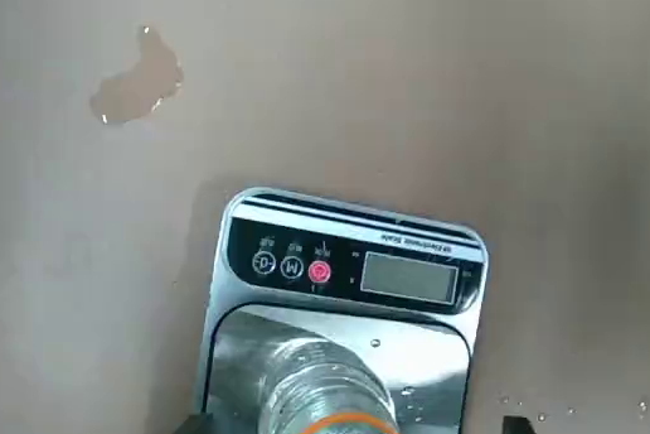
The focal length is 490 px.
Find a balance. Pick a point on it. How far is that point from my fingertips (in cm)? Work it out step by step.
Where the fingertips would meet: at (361, 427), depth ≈ 15.6 cm
Balance: at (344, 308), depth ≈ 26.1 cm
Ahead = object depth − fingertip depth = 26.1 − 15.6 = 10.5 cm
Right of the fingertips ≈ -1.5 cm
Down from the fingertips ≈ -2.9 cm
Distance = √(ahead² + right² + down²) = √(10.5² + (-1.5)² + (-2.9)²) = 11.0 cm
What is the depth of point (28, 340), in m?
0.244
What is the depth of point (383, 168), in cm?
28.5
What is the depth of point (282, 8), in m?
0.268
